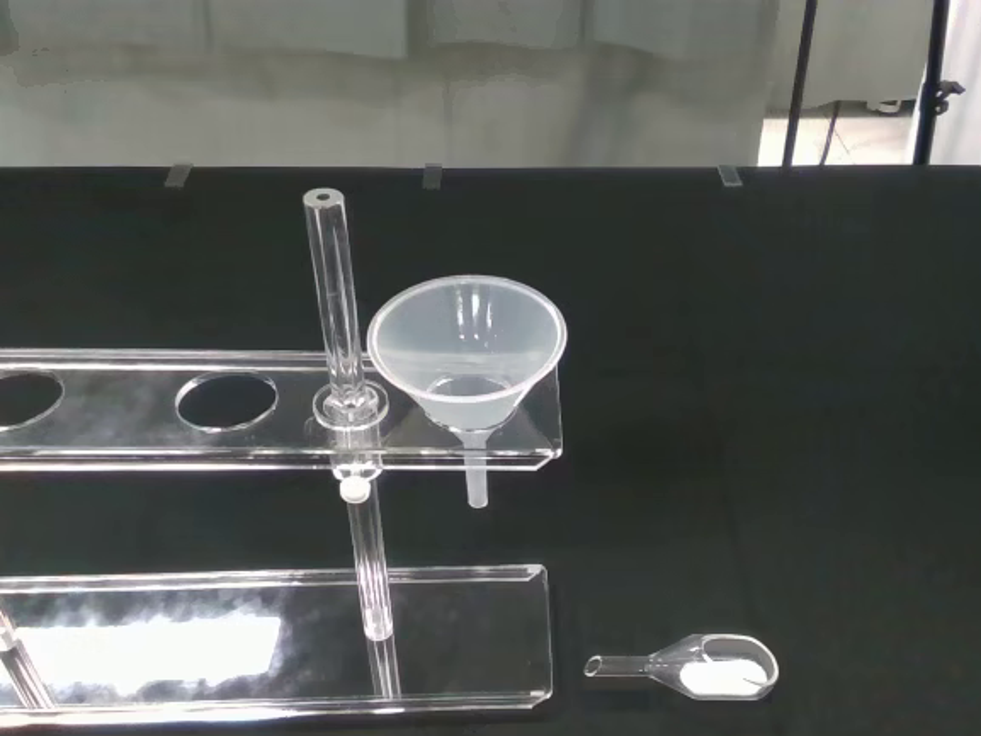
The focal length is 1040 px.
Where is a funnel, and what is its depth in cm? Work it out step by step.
Pixel: (468, 349)
Endpoints: (370, 329), (520, 406)
Span in the image = sqrt((520 - 370)^2 + (406 - 329)^2) = 169 px
Actual span: about 7.6 cm
Distance = focal length * actual span / span in the image = 1040 * 7.6 / 169 = 46.8 cm
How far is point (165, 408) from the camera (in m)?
0.475
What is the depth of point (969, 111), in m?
1.551
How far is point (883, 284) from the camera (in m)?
0.895
